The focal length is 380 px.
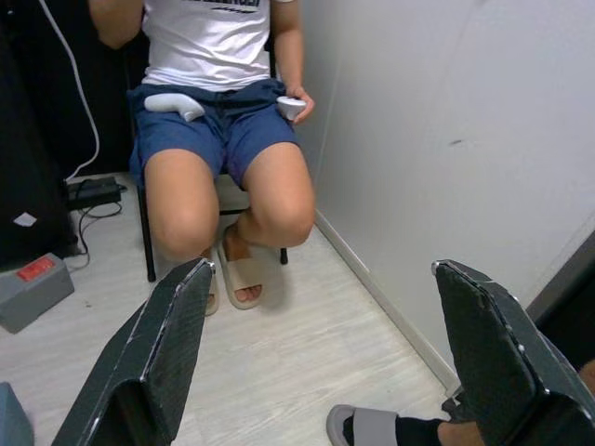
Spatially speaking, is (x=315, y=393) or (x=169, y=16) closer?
(x=169, y=16)

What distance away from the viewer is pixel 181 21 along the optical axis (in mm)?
804

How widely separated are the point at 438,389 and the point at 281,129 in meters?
0.778

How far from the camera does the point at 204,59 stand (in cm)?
83.8

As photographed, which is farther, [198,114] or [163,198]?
[198,114]

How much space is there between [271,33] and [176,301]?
1064 millimetres

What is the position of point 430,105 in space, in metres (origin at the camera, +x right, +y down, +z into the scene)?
(0.296, -0.267, 0.851)

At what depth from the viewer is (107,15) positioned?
82.5cm

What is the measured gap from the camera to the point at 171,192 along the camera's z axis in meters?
0.735

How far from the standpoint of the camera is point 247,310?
3.547 feet

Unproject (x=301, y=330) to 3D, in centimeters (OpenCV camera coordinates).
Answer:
(0.4, 30.0, 105.7)

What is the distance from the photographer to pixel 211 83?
863mm

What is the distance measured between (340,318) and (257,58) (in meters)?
0.739

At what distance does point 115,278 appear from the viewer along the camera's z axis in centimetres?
110.0

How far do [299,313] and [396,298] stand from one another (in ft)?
0.923

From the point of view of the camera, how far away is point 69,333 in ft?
3.103

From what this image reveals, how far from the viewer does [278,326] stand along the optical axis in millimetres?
1054

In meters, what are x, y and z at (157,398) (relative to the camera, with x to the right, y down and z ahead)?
(-0.027, 0.033, 0.071)

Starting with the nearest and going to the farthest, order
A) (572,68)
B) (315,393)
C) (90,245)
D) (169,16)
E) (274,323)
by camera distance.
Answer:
(572,68), (169,16), (315,393), (274,323), (90,245)

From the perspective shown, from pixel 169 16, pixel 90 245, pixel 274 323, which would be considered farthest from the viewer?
pixel 90 245

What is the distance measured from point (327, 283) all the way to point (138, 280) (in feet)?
1.876

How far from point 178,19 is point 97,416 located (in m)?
0.903

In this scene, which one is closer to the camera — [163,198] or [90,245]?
[163,198]
